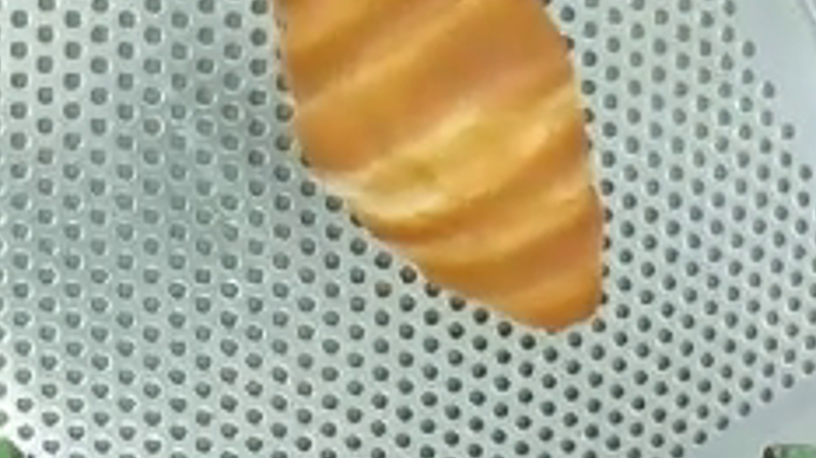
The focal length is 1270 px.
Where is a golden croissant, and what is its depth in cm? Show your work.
Position in the image: (429, 68)
Opposite edges: (294, 99), (565, 45)
Size in pixels = sqrt((565 - 294)^2 + (99 - 45)^2) = 276 px
Physical size: about 6.7 cm
Distance from the camera = focal length * physical size / size in pixels = 1270 * 6.7 / 276 = 30.8 cm
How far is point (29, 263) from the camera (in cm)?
32.8
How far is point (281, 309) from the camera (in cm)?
34.2
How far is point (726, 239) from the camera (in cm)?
36.3
